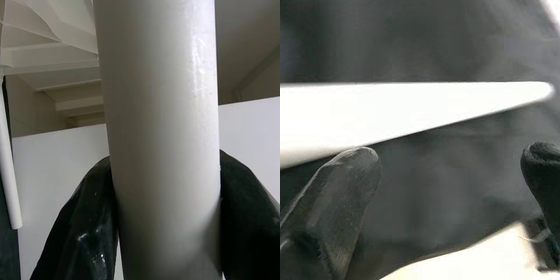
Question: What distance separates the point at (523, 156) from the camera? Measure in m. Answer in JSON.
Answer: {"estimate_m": 0.099}

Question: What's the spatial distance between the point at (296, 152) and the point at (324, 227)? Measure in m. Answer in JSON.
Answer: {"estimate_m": 0.051}

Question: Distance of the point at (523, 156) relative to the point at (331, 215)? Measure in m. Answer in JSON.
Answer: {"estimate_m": 0.077}

